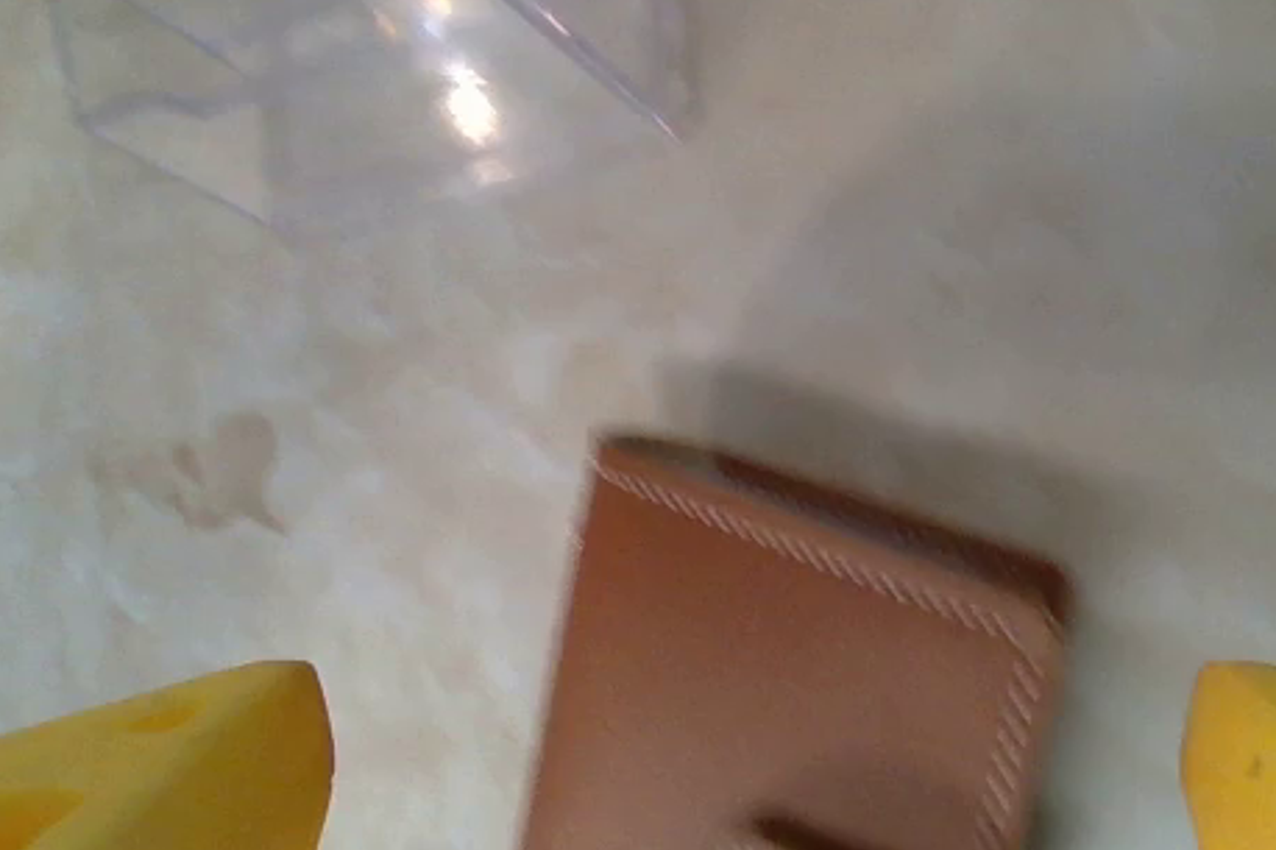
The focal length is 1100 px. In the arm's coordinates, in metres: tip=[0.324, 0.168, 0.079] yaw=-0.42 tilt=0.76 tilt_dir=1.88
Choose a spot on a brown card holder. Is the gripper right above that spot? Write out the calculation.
Brown card holder: at (803, 698)
Where the gripper would land: (969, 620)
Offset right in the picture: about -0.023 m
Offset up in the picture: about -0.012 m
Picture right, in the arm's axes = (cos(yaw), sin(yaw)) = (cos(-0.42), sin(-0.42)) = (0.913, -0.408)
Picture up, in the arm's axes = (-sin(yaw), cos(yaw)) = (0.408, 0.913)
Move = offset right * picture right + offset up * picture up = -0.023 * (0.913, -0.408) + (-0.012) * (0.408, 0.913) = (-0.026, -0.002) m
Goal = tip + move = (0.324, 0.168) + (-0.026, -0.002) = (0.298, 0.166) m
Distance to move = sqrt((-0.026)^2 + (-0.002)^2) = 0.026 m
Lined up (within 0.02 m)? 0.026 >= 0.02, so no
